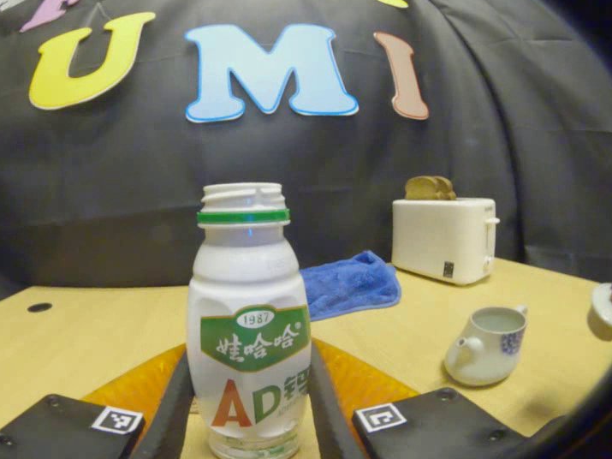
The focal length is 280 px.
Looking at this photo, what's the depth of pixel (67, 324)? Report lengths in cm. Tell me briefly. About 30.2 cm from the camera.
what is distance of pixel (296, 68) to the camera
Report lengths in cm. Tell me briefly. Maybe 52.1 cm.
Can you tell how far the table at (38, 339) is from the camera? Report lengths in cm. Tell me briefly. Approximately 23.1 cm.
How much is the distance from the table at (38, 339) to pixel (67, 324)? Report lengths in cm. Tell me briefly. About 7.2 cm apart.
